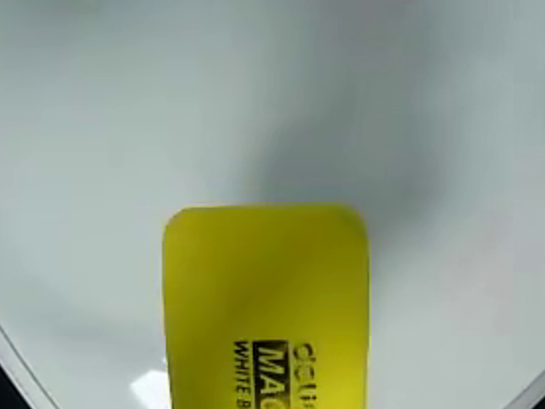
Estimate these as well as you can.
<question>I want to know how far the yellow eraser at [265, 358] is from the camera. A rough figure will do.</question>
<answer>Roughly 9 cm.</answer>
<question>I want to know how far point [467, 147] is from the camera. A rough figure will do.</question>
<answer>Roughly 22 cm.</answer>
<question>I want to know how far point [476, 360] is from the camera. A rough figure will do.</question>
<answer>Roughly 21 cm.</answer>
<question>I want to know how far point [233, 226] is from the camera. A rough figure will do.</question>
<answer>Roughly 9 cm.</answer>
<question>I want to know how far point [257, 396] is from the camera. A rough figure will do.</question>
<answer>Roughly 8 cm.</answer>
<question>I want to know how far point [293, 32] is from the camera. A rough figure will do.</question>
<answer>Roughly 22 cm.</answer>
